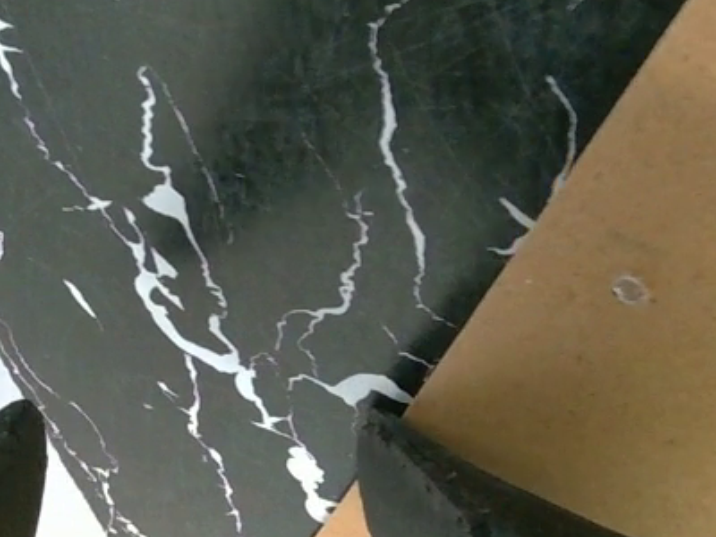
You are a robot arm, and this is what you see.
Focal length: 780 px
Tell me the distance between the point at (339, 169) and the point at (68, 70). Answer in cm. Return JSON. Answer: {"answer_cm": 4.5}
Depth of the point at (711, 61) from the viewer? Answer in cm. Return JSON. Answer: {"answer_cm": 8.9}
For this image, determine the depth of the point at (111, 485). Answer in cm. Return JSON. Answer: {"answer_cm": 20.8}
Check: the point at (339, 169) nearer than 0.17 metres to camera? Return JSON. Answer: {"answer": true}
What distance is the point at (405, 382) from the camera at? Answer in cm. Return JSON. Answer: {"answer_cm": 14.0}
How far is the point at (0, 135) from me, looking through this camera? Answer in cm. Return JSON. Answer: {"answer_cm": 13.0}
